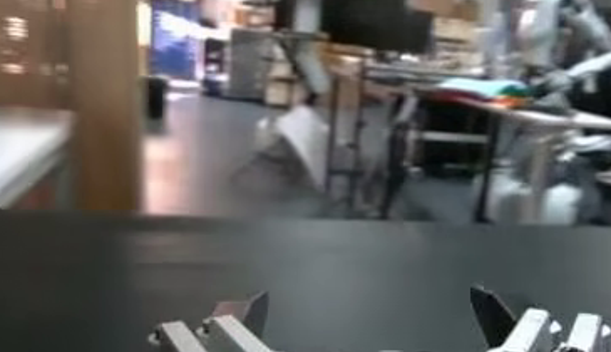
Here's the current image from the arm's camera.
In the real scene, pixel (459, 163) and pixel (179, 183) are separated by 2.12 meters, point to point.
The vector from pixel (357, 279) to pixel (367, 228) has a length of 0.12 meters.
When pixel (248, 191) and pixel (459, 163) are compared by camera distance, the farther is pixel (459, 163).
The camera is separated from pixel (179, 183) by 3.41 meters.
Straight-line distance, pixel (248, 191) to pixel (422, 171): 1.42 meters.
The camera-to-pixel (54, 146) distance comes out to 0.94 meters.
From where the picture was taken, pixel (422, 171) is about 4.06 meters away.
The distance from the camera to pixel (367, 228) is 0.62 meters.
